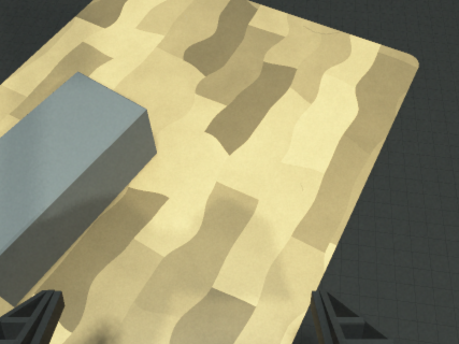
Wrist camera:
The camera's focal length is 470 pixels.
> Is the arm lined up on the block, give or take 3.6 centimetres?
Nope.
> Please report the left/right offset of the spot at pixel (245, 12) from the gripper. Answer in cm. Number only. Count right as positive.
+2.9
> How far up or down in the gripper frame must the TCP shift to be aligned with the spot at pixel (245, 12)? Answer in cm. Number only. Count up as positive.
+4.3
> How far does the spot at pixel (384, 278) sit to either side of the jaws? Answer in cm. Number only. Count right as positive.
+9.3
> How deep is the block relative to the fingertips, in the gripper's pointing direction? Answer in cm. Number only.
8.4
